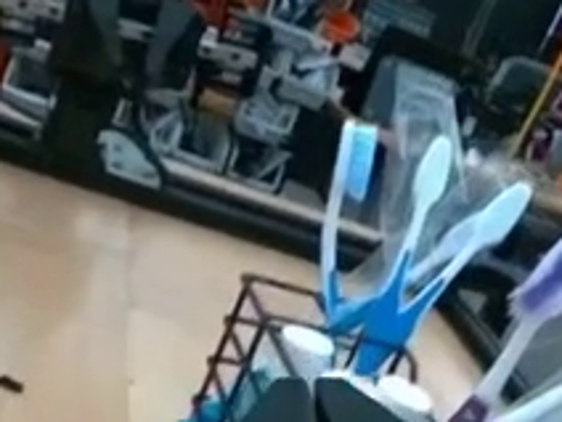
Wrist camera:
- Find the depth of the surface at column 327, row 75. Reply in plain English.
- Seen from the camera, the surface at column 327, row 75 lies at a depth of 236.7 cm.
- Find the depth of the surface at column 210, row 333. Reply in plain English.
- Seen from the camera, the surface at column 210, row 333 lies at a depth of 56.7 cm.
- Find the depth of the surface at column 41, row 311. Reply in plain English.
- Seen from the camera, the surface at column 41, row 311 lies at a depth of 49.8 cm.
- Find the depth of the surface at column 308, row 91. Reply in plain English.
- Seen from the camera, the surface at column 308, row 91 lies at a depth of 234.2 cm.
- Find the depth of the surface at column 181, row 391. Reply in plain English.
- Seen from the camera, the surface at column 181, row 391 lies at a depth of 47.6 cm.
- Find the depth of the surface at column 327, row 118. Reply in plain English.
- Seen from the camera, the surface at column 327, row 118 lies at a depth of 246.5 cm.
